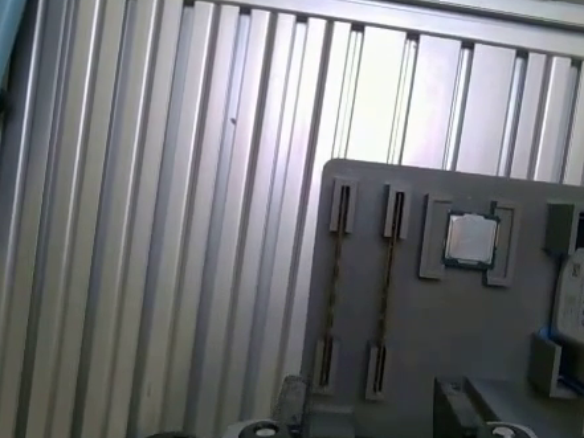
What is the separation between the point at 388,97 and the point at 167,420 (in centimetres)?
27.8

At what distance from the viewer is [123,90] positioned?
14.83 inches

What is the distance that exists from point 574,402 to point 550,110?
0.210m

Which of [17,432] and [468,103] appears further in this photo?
[17,432]

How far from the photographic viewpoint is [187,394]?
378 millimetres

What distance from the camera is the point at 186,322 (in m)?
0.376

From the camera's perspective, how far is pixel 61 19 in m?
0.376

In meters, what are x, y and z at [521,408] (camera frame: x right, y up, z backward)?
(0.156, -0.129, -0.342)

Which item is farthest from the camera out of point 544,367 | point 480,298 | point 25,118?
point 25,118

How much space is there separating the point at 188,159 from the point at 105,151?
58 millimetres

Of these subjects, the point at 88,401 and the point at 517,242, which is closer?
the point at 517,242

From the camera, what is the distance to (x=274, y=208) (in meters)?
0.371

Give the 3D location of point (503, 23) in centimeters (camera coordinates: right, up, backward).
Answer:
(14.9, 13.8, -35.9)

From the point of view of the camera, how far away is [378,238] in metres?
0.360

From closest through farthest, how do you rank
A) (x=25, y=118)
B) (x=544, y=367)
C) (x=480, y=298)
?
(x=544, y=367) < (x=480, y=298) < (x=25, y=118)

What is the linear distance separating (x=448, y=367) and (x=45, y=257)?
0.296 meters

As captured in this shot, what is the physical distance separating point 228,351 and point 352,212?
0.442 feet

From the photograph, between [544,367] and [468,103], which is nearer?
[544,367]

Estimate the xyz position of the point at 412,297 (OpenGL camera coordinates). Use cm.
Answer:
(8.5, -5.5, -36.0)

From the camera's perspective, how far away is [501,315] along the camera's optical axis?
0.357m

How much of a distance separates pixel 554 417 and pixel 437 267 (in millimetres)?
140

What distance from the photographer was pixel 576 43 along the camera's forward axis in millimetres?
356

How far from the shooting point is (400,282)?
1.182ft
